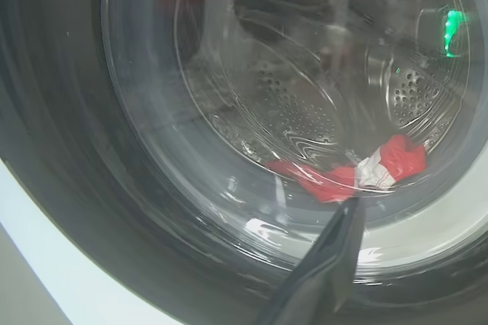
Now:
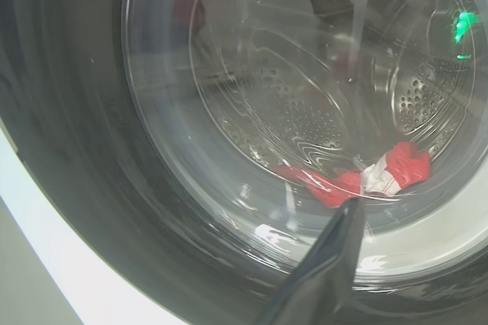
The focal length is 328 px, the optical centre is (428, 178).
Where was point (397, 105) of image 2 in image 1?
[391, 99]
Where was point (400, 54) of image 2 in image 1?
[393, 45]
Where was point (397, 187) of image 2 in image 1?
[391, 180]
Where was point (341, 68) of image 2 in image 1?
[333, 61]
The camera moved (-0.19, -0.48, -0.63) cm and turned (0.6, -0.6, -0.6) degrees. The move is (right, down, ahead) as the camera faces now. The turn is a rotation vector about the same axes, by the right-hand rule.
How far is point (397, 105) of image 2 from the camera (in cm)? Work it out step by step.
Same point in image 1: (391, 99)
Lens distortion: small
Corrected for the turn = (391, 99) rotated by (-0.6, 0.6, 0.6) degrees = (395, 102)
Shift in y = 102 - 105 = -3 px, too small to triangulate
Depth by eye ~ 35.7 cm
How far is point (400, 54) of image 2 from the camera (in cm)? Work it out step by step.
Same point in image 1: (393, 45)
Lens distortion: small
Corrected for the turn = (393, 45) rotated by (-0.6, 0.6, 0.6) degrees = (398, 49)
Shift in y = 49 - 54 = -5 px, too small to triangulate
Depth by eye ~ 33.0 cm
